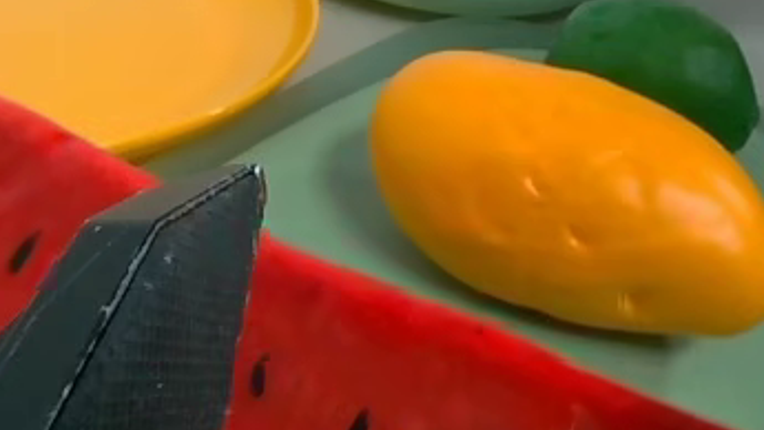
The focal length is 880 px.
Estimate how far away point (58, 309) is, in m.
0.066
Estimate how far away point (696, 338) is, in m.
0.230
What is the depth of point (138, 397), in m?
0.068
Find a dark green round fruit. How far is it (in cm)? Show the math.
Pixel: (647, 45)
Edge pixels: (573, 13), (755, 99)
Size in pixels = sqrt((755 - 573)**2 + (99 - 13)**2) = 201 px
True size ~ 6.5 cm
Distance from the camera = focal length * true size / size in pixels = 880 * 6.5 / 201 = 28.5 cm
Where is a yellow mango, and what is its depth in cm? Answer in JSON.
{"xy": [554, 189], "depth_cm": 20.8}
